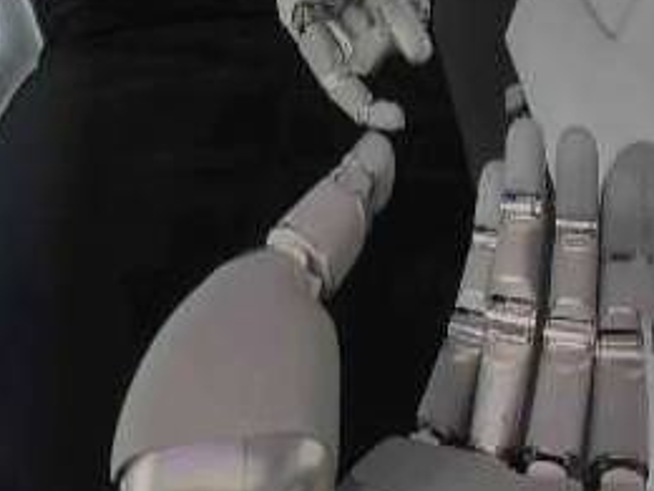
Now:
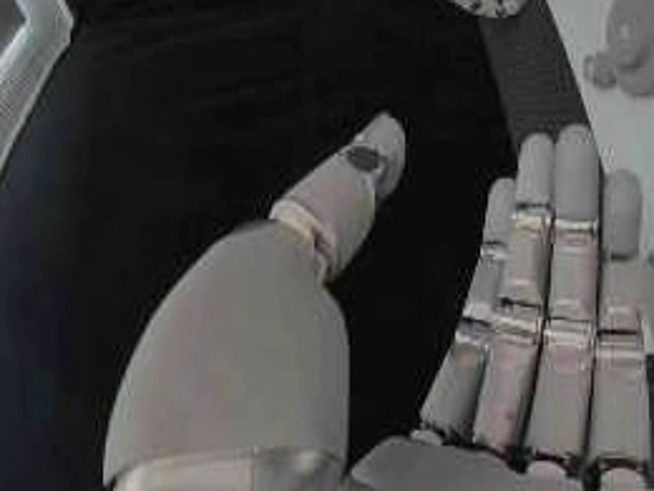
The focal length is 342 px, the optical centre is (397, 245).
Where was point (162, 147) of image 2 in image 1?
[124, 197]
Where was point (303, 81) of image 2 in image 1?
[273, 147]
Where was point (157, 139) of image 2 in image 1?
[120, 188]
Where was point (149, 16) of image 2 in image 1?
[122, 51]
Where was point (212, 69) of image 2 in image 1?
[181, 120]
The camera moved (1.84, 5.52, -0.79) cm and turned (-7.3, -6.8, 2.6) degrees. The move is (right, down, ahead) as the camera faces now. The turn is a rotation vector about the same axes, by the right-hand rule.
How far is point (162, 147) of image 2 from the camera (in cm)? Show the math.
Match in image 1: (124, 197)
Lens distortion: too large to triangulate
Depth by eye ≈ 88.5 cm
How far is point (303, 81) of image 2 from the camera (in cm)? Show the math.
Match in image 1: (273, 147)
Lens distortion: too large to triangulate
Depth by eye ≈ 96.2 cm
